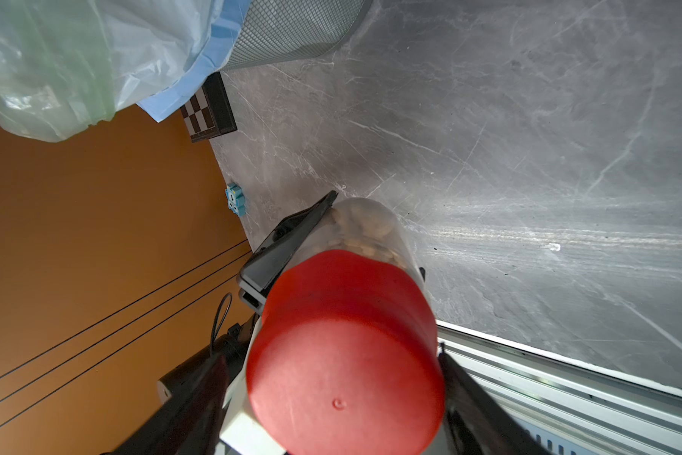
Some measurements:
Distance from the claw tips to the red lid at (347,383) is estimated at 0.02 metres.
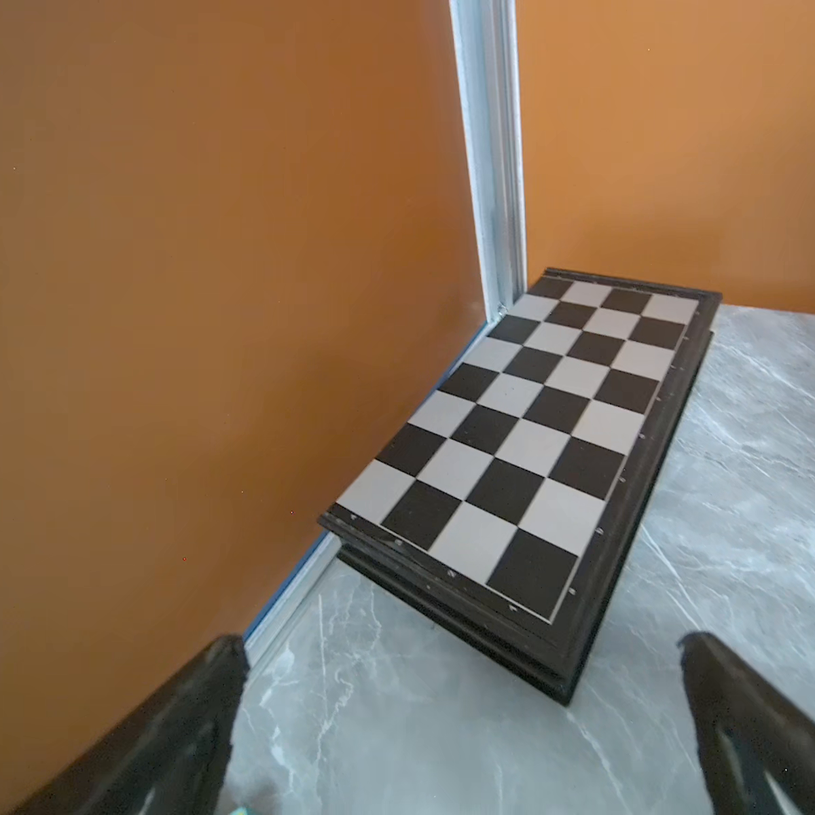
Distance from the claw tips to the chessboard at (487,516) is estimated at 0.16 metres.
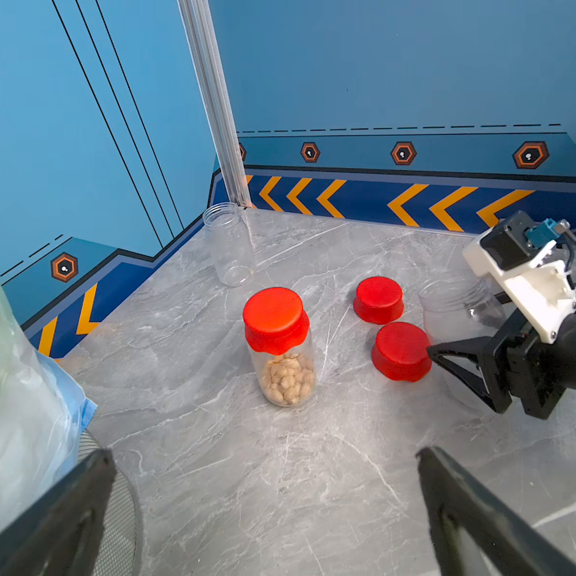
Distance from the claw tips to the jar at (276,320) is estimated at 0.23 metres.
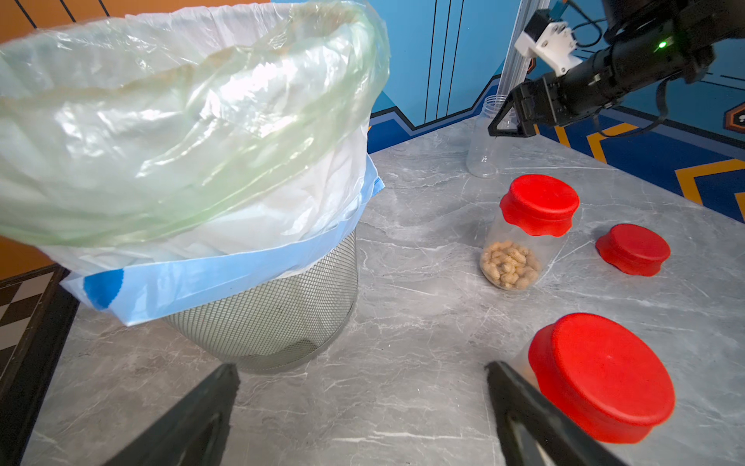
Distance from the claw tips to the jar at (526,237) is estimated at 0.26 metres.
